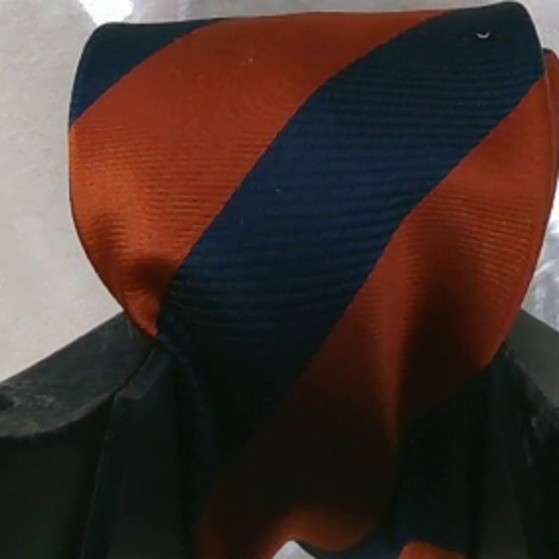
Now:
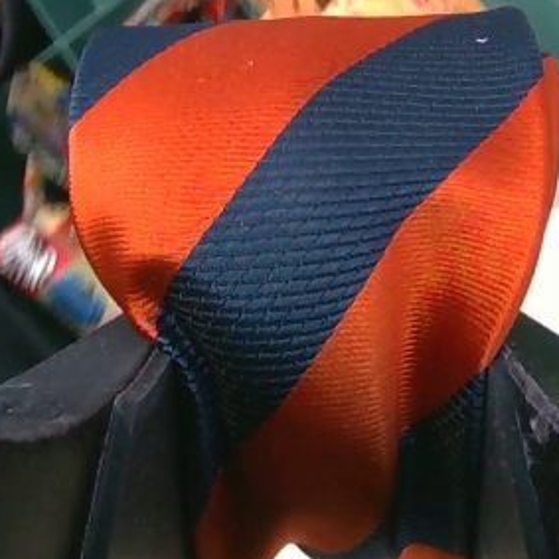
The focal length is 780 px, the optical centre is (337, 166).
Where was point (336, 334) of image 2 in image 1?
moved
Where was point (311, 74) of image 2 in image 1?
moved
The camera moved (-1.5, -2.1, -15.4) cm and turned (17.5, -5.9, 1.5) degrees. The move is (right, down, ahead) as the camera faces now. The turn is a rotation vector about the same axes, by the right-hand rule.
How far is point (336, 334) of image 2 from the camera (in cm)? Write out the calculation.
Match in image 1: it moved, so can't triangulate
Depth by eye ~ 8.5 cm
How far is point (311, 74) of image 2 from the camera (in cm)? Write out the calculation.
Match in image 1: it moved, so can't triangulate
Depth by eye ~ 9.5 cm
